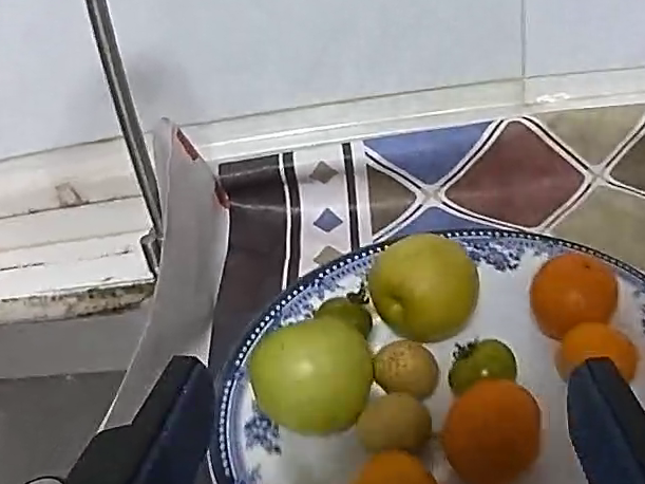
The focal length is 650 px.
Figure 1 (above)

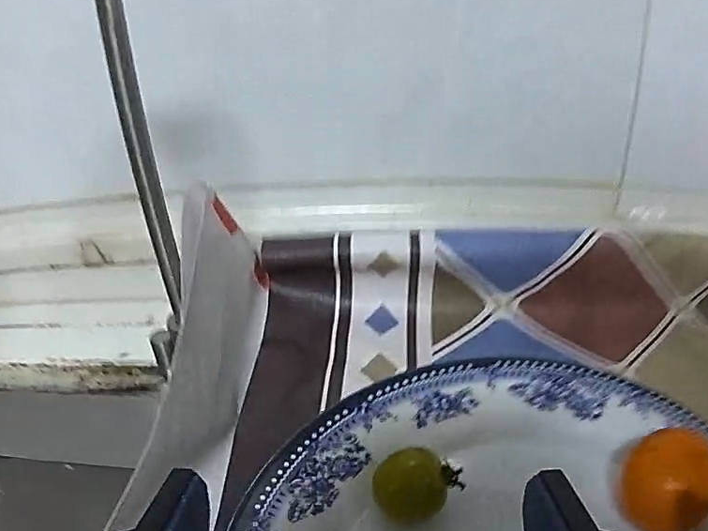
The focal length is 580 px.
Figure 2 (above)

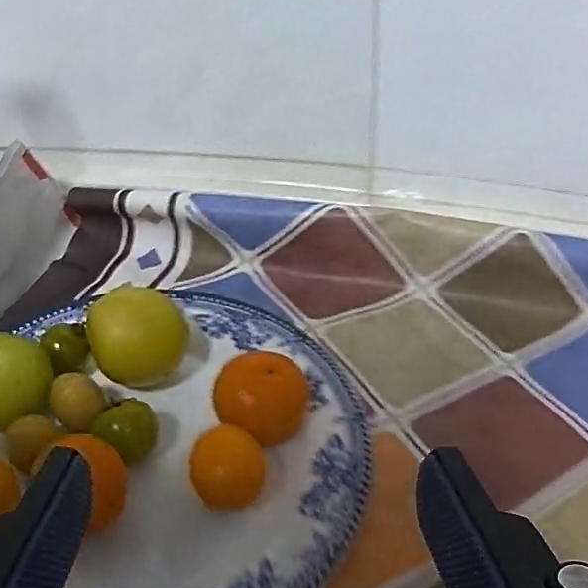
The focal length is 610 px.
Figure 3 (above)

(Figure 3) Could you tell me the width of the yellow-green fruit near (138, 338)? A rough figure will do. Approx. 5 centimeters
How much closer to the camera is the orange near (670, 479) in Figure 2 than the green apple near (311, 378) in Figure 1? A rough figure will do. 6 centimeters
